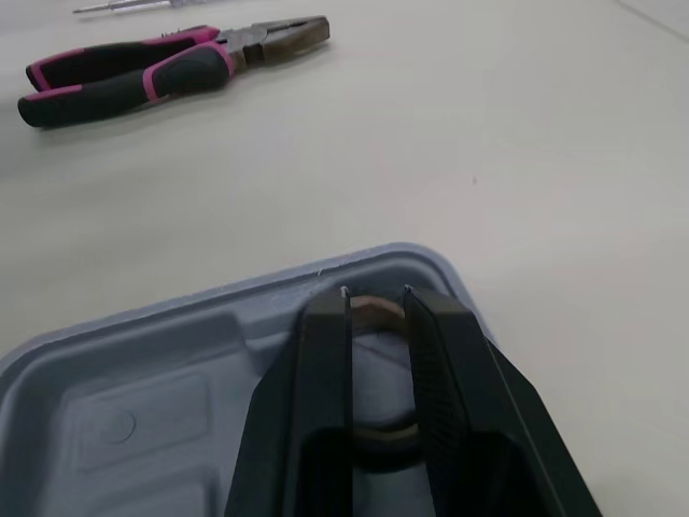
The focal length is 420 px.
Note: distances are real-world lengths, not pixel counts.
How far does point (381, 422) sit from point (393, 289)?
0.036 metres

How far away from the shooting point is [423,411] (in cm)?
7.9

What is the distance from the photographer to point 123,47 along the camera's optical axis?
0.216 metres

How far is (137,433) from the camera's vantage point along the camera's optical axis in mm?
107

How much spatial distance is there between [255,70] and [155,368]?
182 mm

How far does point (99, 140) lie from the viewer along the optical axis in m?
0.207

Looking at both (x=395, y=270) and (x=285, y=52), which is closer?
(x=395, y=270)

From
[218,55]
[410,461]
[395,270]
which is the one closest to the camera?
[410,461]

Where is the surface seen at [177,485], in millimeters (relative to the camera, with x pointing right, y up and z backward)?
(-39, -52, -99)

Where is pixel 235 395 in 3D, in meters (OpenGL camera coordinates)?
(-0.029, -0.035, -0.110)

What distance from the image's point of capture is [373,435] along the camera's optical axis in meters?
0.094

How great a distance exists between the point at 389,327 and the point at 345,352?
43 mm

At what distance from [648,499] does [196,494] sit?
100 millimetres

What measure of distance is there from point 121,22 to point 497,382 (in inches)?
14.08

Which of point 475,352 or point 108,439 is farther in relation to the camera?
point 108,439

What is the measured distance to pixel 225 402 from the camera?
0.110m

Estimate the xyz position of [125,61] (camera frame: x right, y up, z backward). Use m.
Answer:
(-0.115, 0.105, -0.219)

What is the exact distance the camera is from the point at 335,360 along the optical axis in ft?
0.222

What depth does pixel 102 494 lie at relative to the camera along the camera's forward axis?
98 millimetres

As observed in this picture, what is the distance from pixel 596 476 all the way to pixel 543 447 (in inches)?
1.99

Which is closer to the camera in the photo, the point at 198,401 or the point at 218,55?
the point at 198,401

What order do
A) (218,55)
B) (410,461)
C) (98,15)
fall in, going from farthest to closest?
(98,15)
(218,55)
(410,461)

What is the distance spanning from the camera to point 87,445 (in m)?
0.106
